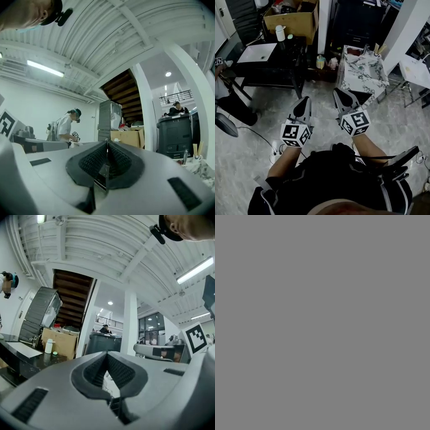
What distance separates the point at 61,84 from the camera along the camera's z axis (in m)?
2.29

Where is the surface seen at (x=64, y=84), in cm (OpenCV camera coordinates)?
(-179.9, -97.4, 225.5)

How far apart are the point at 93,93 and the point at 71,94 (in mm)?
915

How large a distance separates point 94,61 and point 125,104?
6.217 feet

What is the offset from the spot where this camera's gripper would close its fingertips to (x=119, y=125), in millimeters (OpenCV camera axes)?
(329, 438, 1547)

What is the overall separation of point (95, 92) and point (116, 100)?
0.97 meters

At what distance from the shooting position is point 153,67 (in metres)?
3.55

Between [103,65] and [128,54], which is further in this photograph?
[103,65]

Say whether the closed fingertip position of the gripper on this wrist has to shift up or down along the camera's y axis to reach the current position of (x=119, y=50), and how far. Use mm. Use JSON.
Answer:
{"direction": "up", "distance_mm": 1413}

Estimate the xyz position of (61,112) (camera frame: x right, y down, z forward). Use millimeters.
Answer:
(-1915, 209, 2277)

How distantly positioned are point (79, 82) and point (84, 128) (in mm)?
2036

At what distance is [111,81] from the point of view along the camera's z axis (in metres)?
2.08

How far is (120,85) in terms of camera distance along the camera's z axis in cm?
210.4

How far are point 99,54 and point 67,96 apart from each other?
2.08 metres

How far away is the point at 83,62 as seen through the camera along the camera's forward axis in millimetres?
1506

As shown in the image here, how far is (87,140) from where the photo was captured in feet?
9.05

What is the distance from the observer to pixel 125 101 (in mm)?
2359

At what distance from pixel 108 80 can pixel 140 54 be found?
1109 mm

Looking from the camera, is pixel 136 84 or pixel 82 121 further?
pixel 82 121

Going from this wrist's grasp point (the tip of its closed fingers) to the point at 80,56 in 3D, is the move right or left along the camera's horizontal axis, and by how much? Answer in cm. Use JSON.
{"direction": "left", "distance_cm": 70.5}

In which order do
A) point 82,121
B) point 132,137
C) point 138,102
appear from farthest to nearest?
point 82,121 > point 138,102 > point 132,137

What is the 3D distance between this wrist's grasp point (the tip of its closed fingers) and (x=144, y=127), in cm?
102.6

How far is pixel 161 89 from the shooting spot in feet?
15.43

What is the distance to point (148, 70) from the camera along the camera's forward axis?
3.87m

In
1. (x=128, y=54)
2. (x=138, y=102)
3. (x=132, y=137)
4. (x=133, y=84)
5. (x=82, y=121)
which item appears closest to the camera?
(x=132, y=137)

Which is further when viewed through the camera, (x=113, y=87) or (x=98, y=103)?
(x=98, y=103)

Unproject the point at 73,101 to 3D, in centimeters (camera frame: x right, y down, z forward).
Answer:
(-159.3, -28.8, 274.4)
